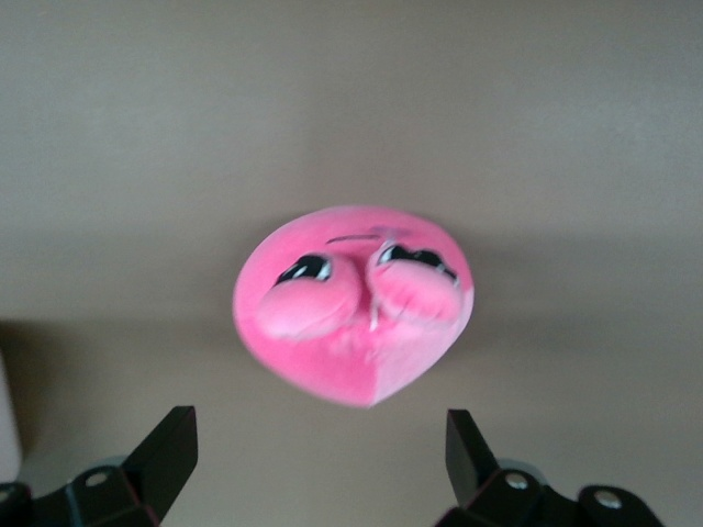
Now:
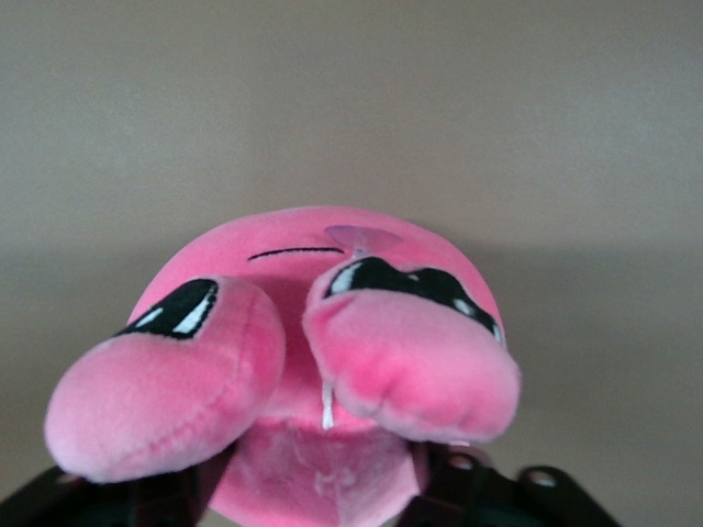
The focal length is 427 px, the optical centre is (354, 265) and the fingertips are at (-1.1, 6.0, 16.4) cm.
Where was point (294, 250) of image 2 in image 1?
[353, 237]
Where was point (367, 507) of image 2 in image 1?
[391, 373]
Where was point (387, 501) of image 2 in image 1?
[400, 372]
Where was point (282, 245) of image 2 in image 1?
[345, 233]
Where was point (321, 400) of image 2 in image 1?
[369, 317]
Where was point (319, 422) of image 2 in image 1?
[368, 327]
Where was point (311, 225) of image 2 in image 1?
[360, 222]
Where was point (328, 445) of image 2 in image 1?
[373, 338]
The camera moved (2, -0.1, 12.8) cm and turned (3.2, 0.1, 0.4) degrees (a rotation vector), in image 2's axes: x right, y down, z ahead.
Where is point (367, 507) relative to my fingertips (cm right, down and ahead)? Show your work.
Same point in image 1: (391, 373)
Lens distortion: small
Without the rotation = (391, 373) rotated by (-3.2, -0.1, -0.4) degrees = (392, 398)
Parallax in y = 398 - 507 = -109 px
Pixels from centre = 398 - 265 = 133 px
Depth = (focal length * move down - pixels from centre * move ahead) / parallax = (427 * (-0.1) - 133 * 12.8) / (-109) = (-42.7 - 1702.4) / (-109) = -1745.1 / (-109) = 16.0 cm
Right of the camera = (x - centre x) * depth / focal length = (367 - 354) * 16.0 / 427 = 0.5 cm
Down from the camera = (y - centre y) * depth / focal length = (507 - 265) * 16.0 / 427 = 9.1 cm
Offset = (right, down, depth) - fingertips = (0.5, 9.1, 16.0) - (-1.1, 6.0, 16.4) = (1.6, 3.1, -0.4) cm
Between the fingers? no
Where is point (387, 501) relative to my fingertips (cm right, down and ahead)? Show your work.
Same point in image 1: (400, 372)
Lens distortion: small
Without the rotation = (400, 372) rotated by (-3.2, -0.1, -0.4) degrees = (401, 397)
Parallax in y = 397 - 501 = -104 px
Pixels from centre = 397 - 265 = 132 px
Depth = (focal length * move down - pixels from centre * move ahead) / parallax = (427 * (-0.1) - 132 * 12.8) / (-104) = (-42.7 - 1689.6) / (-104) = -1732.3 / (-104) = 16.7 cm
Right of the camera = (x - centre x) * depth / focal length = (387 - 354) * 16.7 / 427 = 1.3 cm
Down from the camera = (y - centre y) * depth / focal length = (501 - 265) * 16.7 / 427 = 9.2 cm
Offset = (right, down, depth) - fingertips = (1.3, 9.2, 16.7) - (-1.1, 6.0, 16.4) = (2.4, 3.2, 0.3) cm
Between the fingers? no
